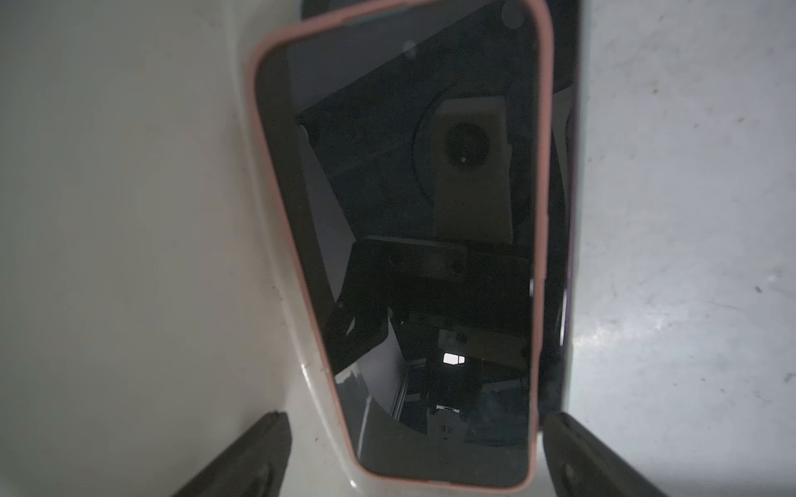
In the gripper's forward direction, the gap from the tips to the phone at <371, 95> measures 0.023 m.
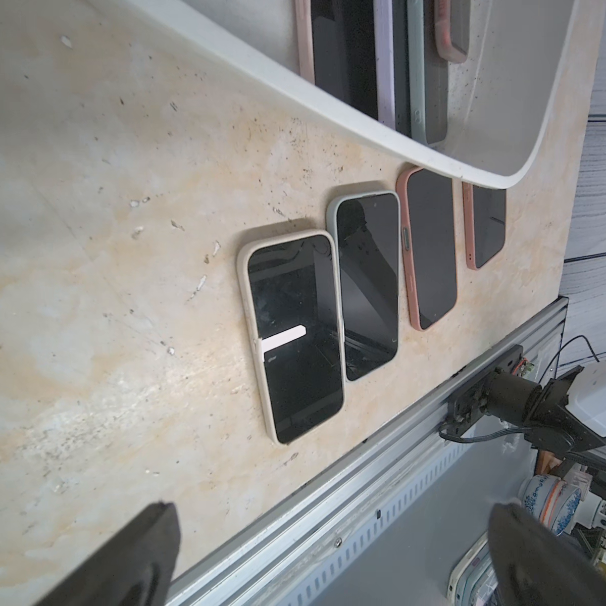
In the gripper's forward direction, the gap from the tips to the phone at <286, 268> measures 0.157 m.
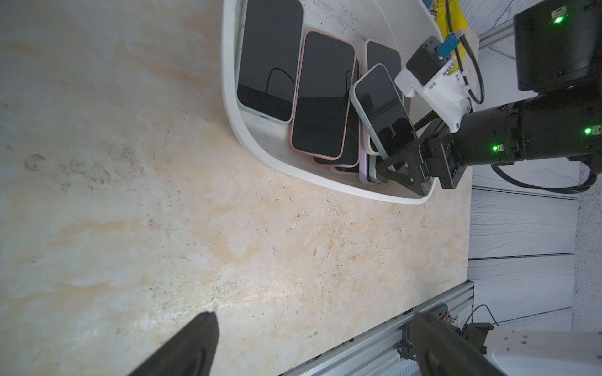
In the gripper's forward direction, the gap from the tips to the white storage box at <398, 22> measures 0.366 m.
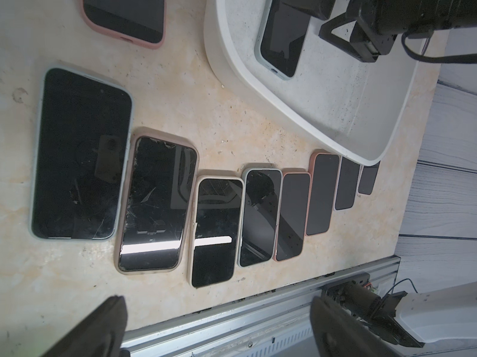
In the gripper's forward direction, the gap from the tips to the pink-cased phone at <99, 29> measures 0.165 m.
